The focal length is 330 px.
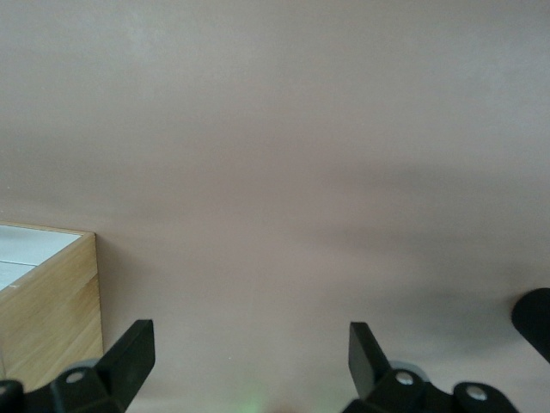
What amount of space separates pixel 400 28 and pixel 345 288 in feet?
1.284

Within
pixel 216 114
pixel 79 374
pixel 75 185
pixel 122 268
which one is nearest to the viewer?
pixel 79 374

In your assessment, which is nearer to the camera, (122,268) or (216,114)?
(216,114)

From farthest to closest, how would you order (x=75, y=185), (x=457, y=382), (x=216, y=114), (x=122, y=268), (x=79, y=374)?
(x=457, y=382)
(x=122, y=268)
(x=75, y=185)
(x=216, y=114)
(x=79, y=374)

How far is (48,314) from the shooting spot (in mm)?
448

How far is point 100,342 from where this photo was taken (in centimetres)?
60.4

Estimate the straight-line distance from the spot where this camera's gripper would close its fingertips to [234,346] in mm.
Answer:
487

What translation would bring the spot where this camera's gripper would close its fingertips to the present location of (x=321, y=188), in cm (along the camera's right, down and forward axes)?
(7.8, -8.8, 33.8)

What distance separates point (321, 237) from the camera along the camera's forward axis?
52.7cm

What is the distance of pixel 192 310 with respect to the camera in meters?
0.582

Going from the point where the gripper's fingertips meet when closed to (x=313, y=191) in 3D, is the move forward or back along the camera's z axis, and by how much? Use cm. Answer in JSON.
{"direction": "forward", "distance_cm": 33.9}

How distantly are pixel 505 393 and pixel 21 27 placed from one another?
0.985 metres

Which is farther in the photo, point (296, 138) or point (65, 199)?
point (65, 199)

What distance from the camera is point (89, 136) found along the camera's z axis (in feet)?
1.601

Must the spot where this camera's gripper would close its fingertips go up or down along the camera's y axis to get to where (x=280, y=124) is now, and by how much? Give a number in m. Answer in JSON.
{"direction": "up", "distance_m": 0.178}

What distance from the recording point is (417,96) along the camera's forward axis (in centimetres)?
45.4

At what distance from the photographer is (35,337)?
428mm

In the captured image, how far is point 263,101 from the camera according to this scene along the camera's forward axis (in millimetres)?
463

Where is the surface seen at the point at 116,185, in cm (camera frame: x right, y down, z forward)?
(-24.8, -3.5, 51.2)

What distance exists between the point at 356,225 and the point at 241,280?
0.210m

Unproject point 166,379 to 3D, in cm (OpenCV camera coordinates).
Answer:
(-21.4, 33.1, 63.8)

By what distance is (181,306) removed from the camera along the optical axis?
1.907 feet

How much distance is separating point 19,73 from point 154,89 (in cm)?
19.1

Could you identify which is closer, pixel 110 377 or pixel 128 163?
pixel 110 377

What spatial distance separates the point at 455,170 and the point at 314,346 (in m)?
0.378

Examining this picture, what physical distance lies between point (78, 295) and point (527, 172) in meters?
0.703

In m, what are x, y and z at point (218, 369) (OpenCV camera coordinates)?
(-0.110, 0.305, 0.625)
